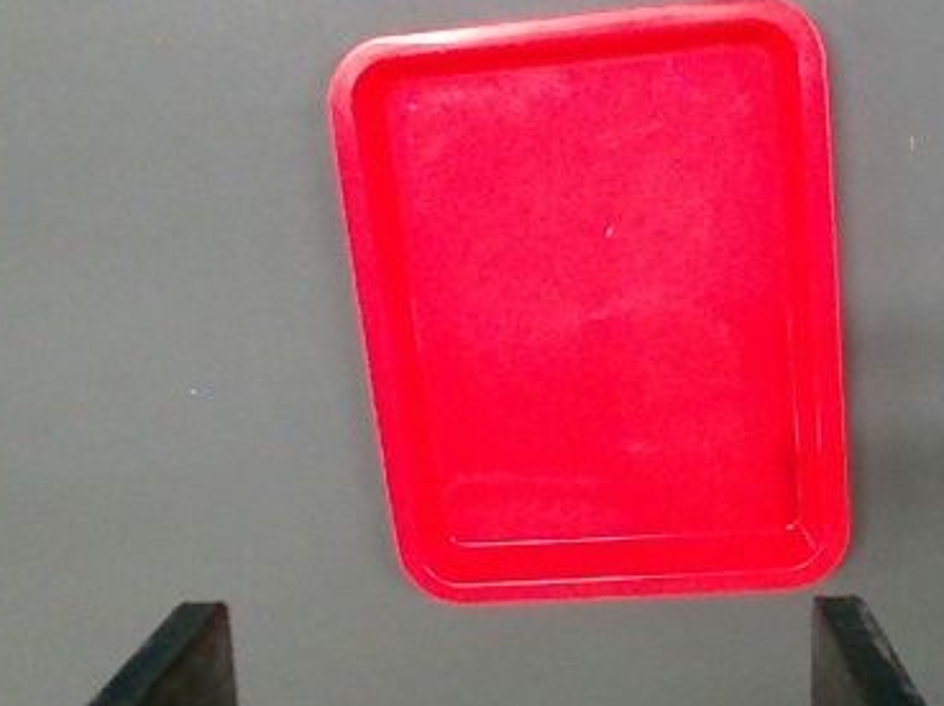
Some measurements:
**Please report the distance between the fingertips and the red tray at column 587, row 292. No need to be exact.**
41 centimeters from the fingertips.

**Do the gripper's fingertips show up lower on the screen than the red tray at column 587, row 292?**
Yes.

